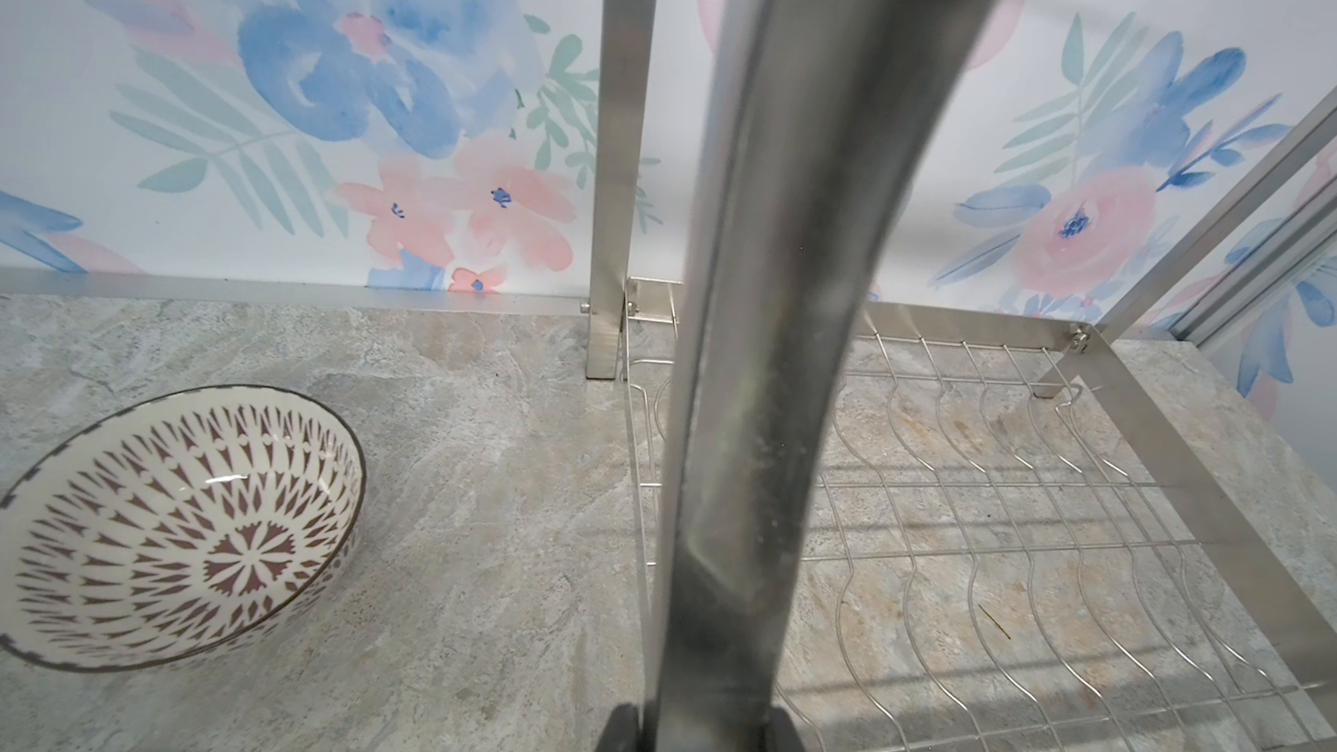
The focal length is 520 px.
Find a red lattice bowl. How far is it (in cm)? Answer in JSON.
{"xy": [171, 527], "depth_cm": 22.9}
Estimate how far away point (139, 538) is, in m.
0.221
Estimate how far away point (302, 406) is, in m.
0.235
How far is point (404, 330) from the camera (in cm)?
34.4
